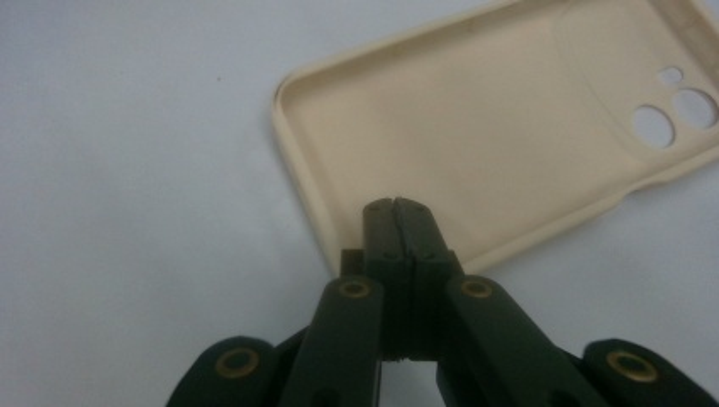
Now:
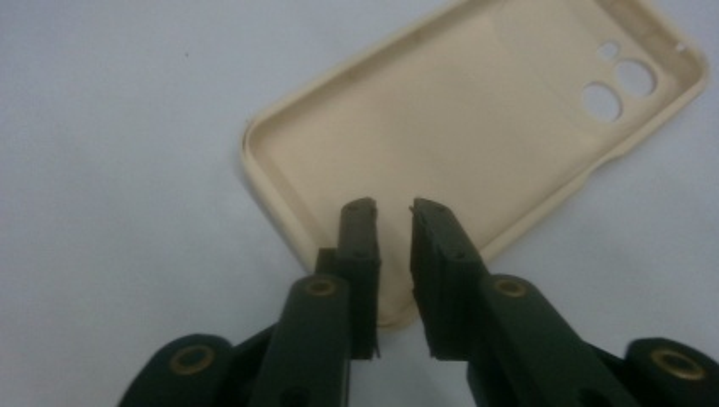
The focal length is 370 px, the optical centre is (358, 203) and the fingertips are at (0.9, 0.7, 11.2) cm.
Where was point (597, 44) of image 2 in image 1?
[660, 68]
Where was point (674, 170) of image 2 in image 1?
out of view
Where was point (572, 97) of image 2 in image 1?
[622, 116]
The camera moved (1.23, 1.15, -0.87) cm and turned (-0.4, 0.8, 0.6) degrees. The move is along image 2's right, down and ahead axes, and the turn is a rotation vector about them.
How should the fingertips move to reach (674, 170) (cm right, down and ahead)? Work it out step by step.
In image 1: out of view, so can't triangulate
Depth by eye ≈ 14.3 cm
Right of the camera = (x − centre x) × depth / focal length = (674 − 358) × 14.3 / 370 = 12.2 cm
Down from the camera = (y − centre y) × depth / focal length = (170 − 203) × 14.3 / 370 = -1.3 cm
From the fingertips = (right, down, depth) − fingertips = (12.2, -1.3, 14.3) − (0.9, 0.7, 11.2) = (11.3, -2.0, 3.1) cm
Between the fingers? no
